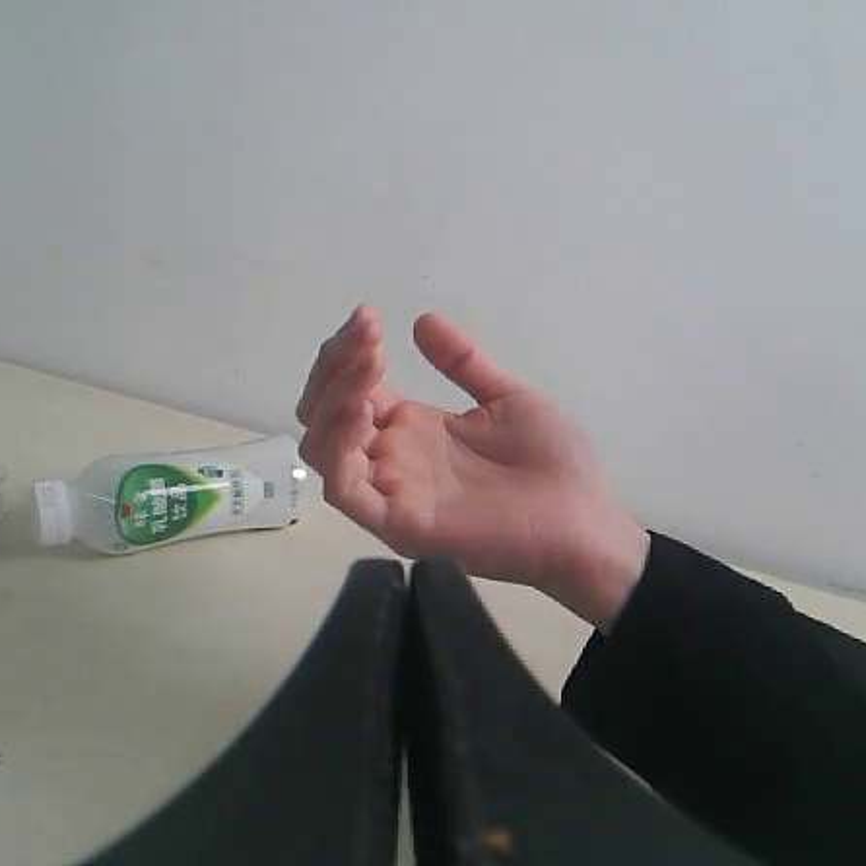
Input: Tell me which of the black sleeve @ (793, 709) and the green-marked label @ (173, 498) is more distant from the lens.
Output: The green-marked label is farther.
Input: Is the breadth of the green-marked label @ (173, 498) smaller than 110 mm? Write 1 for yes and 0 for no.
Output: 1
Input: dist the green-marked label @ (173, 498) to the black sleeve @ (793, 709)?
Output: I'd say 16.8 in.
